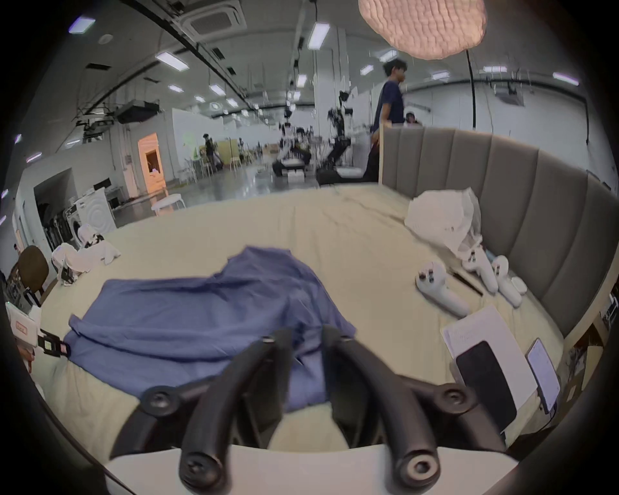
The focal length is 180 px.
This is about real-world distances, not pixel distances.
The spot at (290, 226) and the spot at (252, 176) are 425 cm apart.
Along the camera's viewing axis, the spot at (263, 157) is 595 cm out.
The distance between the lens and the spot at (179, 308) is 29 cm.
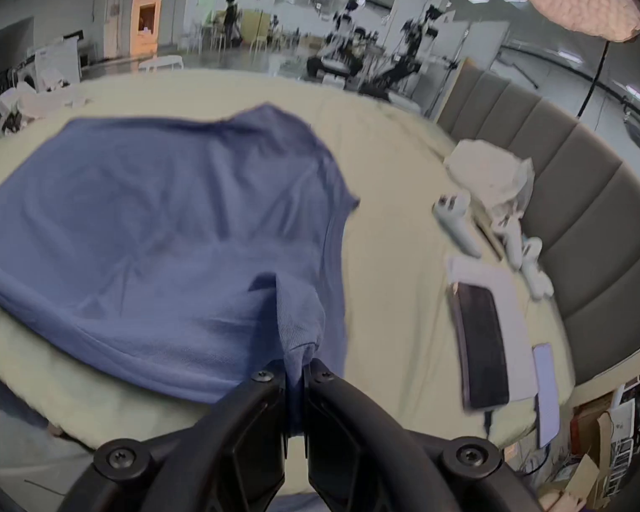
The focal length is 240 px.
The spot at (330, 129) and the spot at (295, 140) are 15 cm apart.
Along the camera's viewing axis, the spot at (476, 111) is 65 cm out.
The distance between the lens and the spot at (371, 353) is 21 cm.
